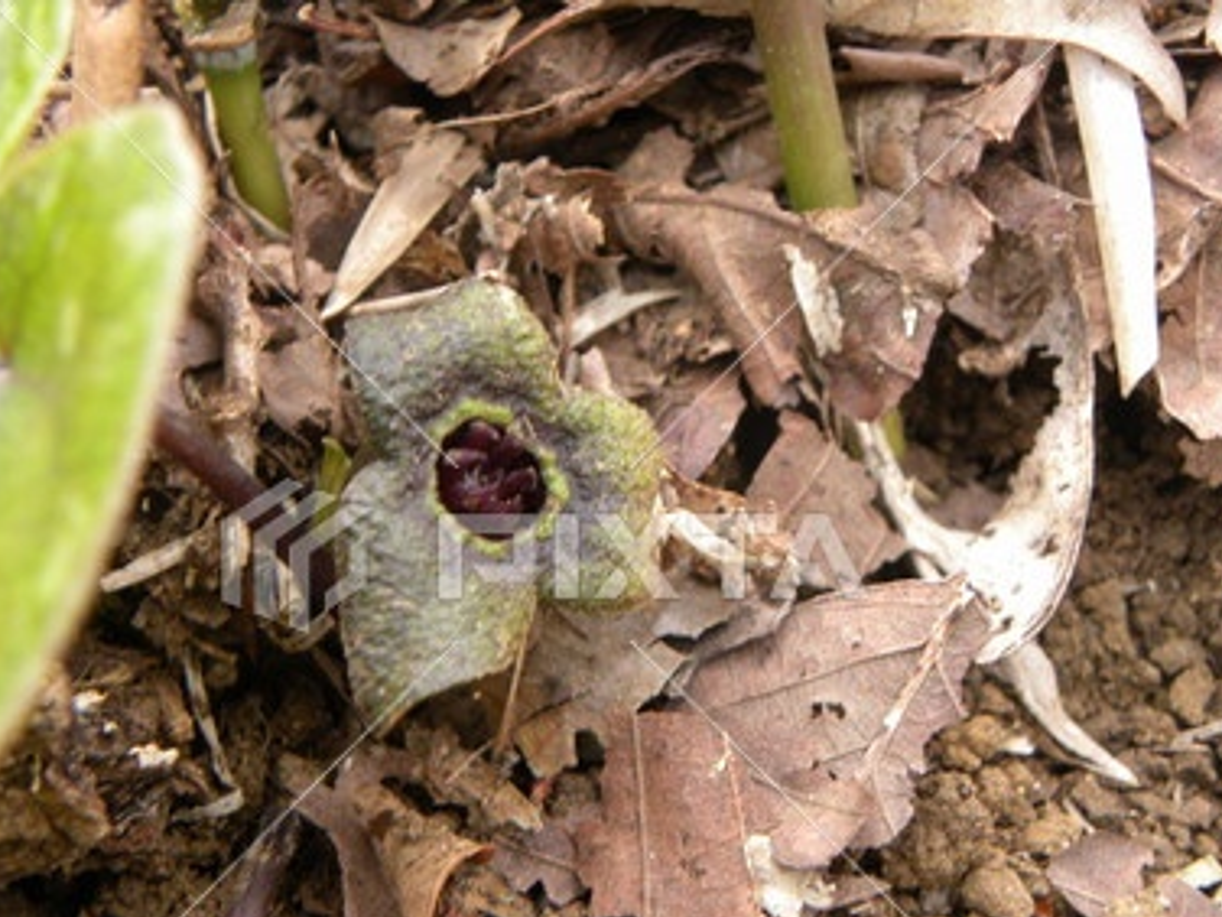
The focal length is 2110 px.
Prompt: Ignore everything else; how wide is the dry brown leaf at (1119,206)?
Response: 0.006 metres

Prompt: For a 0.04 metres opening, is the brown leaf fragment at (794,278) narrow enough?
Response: Yes

